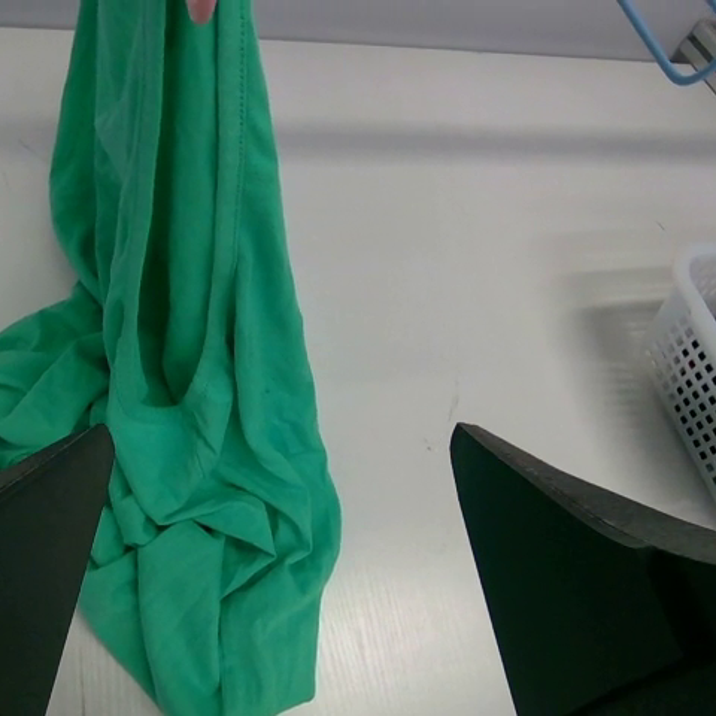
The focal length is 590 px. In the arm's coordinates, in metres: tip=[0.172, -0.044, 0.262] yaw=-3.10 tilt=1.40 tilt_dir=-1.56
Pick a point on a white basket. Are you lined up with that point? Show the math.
White basket: pixel (709, 394)
Spot straight below the gripper: (230, 581)
Offset right in the picture ≈ 0.351 m
Offset up in the picture ≈ 0.137 m
Picture right, in the arm's axes = (cos(yaw), sin(yaw)) = (cos(-3.10), sin(-3.10)) = (-0.999, -0.042)
Picture up, in the arm's axes = (-sin(yaw), cos(yaw)) = (0.042, -0.999)
Move = offset right × picture right + offset up × picture up = 0.351 × (-0.999, -0.042) + 0.137 × (0.042, -0.999) = (-0.345, -0.152) m
Goal = tip + move = (0.172, -0.044) + (-0.345, -0.152) = (-0.173, -0.196) m
Distance to move = √((-0.345)² + (-0.152)²) = 0.377 m
Lined up (within 0.02 m)? 0.377 ≥ 0.02, so no
